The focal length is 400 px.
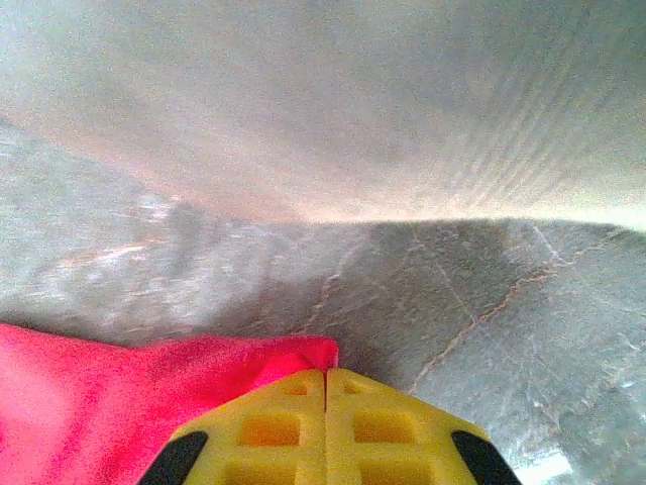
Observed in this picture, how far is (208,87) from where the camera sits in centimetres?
11.4

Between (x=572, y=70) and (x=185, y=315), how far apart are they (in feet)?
0.413

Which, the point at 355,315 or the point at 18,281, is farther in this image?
the point at 18,281

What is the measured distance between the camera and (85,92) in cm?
12.6

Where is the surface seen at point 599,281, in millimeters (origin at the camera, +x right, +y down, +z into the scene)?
(65, 10, 93)

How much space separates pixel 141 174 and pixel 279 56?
5.7 centimetres

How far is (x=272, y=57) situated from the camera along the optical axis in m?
0.107

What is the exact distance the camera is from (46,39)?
12.7cm

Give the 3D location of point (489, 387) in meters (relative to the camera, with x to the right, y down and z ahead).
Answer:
(0.043, 0.039, 0.104)

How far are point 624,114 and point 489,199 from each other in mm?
33

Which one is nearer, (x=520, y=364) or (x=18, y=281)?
(x=520, y=364)

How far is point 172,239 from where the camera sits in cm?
12.5

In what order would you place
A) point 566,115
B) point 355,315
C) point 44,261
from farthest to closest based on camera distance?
point 44,261, point 355,315, point 566,115

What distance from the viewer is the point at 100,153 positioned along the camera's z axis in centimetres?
12.8

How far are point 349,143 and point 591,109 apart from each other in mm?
56

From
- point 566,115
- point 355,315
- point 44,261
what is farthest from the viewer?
point 44,261

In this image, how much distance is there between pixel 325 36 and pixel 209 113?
4.0 centimetres

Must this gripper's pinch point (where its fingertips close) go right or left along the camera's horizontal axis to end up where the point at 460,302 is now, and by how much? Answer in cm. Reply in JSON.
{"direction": "right", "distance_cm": 3.5}

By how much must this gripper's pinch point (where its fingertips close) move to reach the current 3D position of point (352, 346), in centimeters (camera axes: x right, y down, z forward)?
(0.7, -0.5, 2.0)

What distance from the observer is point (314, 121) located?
10.6 cm

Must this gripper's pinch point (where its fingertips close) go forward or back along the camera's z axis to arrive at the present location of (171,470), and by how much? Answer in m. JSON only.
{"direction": "back", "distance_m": 0.038}

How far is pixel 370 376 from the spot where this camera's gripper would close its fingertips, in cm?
2.3

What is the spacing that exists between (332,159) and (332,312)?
4.3cm

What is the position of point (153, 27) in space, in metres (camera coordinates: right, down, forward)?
(-0.051, -0.063, 0.116)

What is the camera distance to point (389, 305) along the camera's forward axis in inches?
4.27

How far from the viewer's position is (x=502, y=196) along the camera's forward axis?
3.79 inches

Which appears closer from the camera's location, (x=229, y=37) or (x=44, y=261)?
(x=229, y=37)
